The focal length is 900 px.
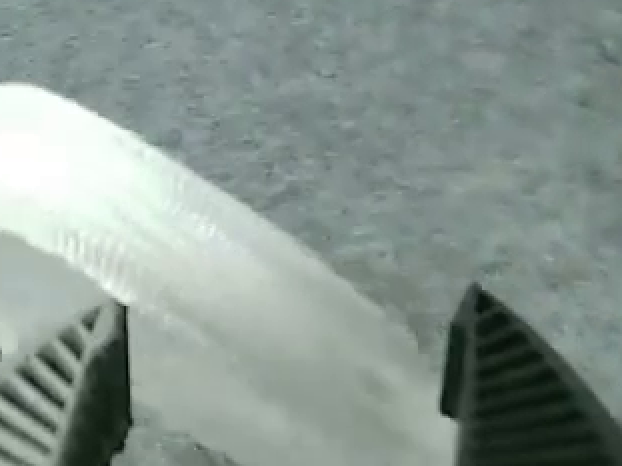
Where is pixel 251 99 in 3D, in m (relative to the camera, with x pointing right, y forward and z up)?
(-0.024, 0.365, 0.055)

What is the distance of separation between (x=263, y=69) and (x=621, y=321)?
6.58 inches

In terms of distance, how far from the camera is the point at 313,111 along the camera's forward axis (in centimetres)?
36.0

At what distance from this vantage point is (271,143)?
352mm

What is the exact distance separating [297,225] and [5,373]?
230 millimetres

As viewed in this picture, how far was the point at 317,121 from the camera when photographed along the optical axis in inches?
14.05

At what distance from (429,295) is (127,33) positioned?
17.9cm

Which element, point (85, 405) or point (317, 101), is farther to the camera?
point (317, 101)

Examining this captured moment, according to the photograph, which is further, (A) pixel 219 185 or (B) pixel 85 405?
(A) pixel 219 185

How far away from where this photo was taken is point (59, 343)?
111 millimetres

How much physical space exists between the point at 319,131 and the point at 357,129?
0.015m

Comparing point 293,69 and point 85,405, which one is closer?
point 85,405

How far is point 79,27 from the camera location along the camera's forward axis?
0.393 metres

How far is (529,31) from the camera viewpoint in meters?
0.377

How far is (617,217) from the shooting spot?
328mm

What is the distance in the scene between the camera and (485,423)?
0.100m

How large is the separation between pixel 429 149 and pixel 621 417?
4.53 inches

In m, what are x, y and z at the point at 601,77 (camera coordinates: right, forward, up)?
(0.112, 0.362, 0.061)

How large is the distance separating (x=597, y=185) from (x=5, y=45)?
253 mm

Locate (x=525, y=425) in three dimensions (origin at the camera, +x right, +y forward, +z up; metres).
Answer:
(0.022, 0.100, -0.020)

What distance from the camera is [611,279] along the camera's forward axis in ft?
1.034
